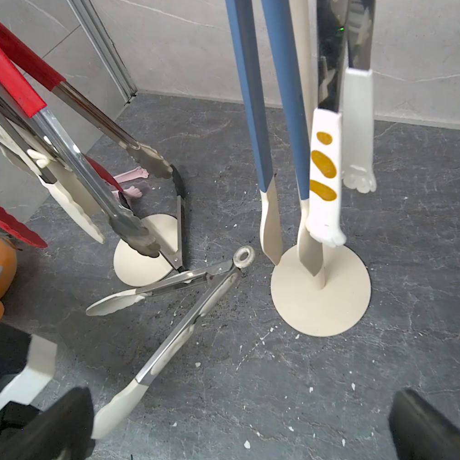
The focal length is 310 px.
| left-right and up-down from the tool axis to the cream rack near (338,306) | right 124 mm / down 191 mm |
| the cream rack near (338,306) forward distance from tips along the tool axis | 269 mm |
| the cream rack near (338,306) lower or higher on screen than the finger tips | higher |
